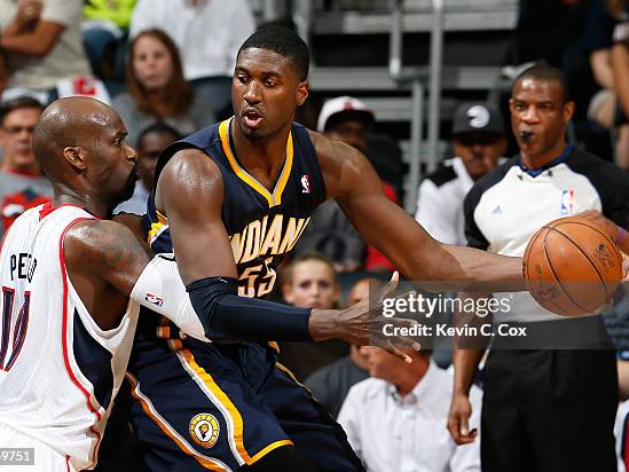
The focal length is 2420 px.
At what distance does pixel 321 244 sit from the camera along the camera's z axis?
48.8ft

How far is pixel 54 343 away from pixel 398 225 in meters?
1.65

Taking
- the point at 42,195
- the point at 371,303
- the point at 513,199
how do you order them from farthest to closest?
1. the point at 42,195
2. the point at 513,199
3. the point at 371,303

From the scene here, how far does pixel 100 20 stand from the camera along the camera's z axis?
19056 millimetres

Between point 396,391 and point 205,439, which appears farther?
point 396,391

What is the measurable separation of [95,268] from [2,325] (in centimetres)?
53

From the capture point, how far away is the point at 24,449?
8.06 m

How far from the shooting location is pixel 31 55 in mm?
17422

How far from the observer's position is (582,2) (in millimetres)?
17790

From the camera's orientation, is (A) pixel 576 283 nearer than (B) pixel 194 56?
Yes

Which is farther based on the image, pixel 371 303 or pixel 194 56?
pixel 194 56

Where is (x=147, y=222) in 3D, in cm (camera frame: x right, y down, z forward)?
(-62, -5, 897)

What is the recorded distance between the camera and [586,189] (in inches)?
408

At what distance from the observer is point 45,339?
817 centimetres

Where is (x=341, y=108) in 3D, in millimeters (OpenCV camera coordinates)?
(176, -817, 15488)

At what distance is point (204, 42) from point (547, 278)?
344 inches

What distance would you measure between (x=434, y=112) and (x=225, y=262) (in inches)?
350

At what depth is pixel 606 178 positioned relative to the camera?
10.3 metres

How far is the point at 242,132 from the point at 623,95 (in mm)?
7404

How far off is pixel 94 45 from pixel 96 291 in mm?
10549

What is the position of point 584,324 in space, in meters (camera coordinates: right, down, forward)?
(1.15, 0.38, 10.32)

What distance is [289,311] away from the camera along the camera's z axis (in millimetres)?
7655

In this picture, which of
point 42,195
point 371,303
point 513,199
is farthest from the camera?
point 42,195
